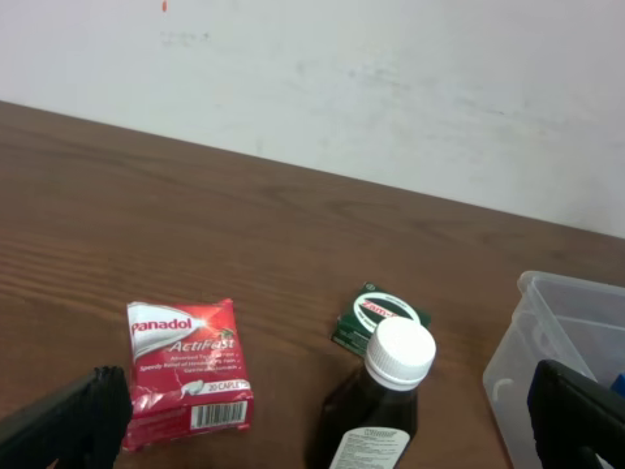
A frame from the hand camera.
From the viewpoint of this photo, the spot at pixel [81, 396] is 79mm away.
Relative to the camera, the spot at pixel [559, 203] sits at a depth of 629mm.
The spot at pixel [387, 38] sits 520mm from the camera.
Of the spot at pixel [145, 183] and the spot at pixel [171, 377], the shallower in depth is the spot at pixel [171, 377].
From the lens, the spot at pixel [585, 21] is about 502mm away.
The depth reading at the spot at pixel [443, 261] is 482mm.
